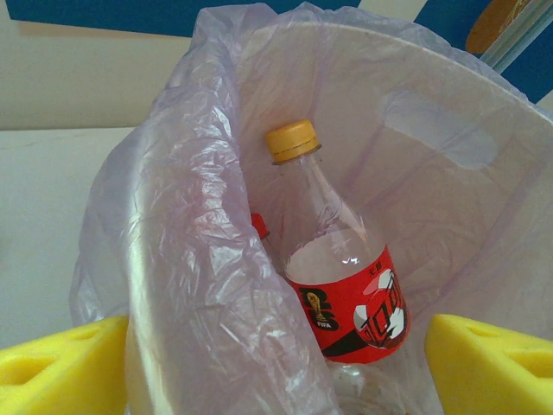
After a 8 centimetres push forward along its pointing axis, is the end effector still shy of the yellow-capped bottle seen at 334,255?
yes
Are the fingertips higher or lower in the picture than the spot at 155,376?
higher
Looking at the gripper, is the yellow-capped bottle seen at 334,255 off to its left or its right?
right
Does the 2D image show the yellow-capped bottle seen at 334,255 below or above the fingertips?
above
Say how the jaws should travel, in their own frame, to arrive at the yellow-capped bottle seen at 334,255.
right 3.3 centimetres, down 4.4 centimetres, forward 10.5 centimetres
